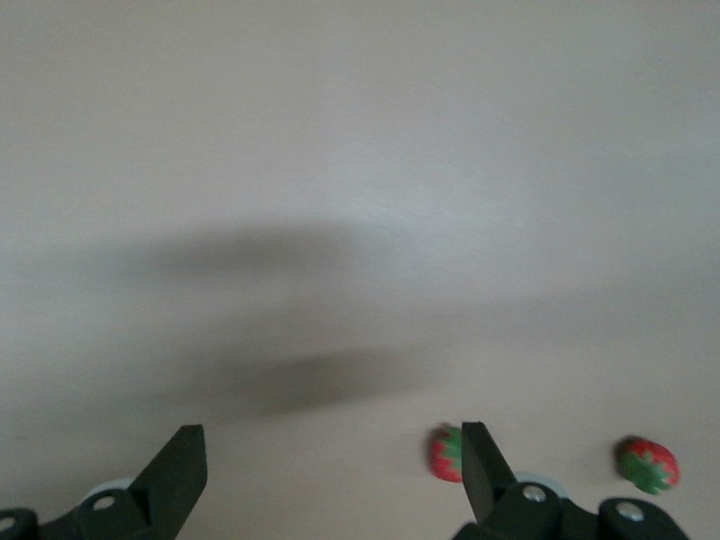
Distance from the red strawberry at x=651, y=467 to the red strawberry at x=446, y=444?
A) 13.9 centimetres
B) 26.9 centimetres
A
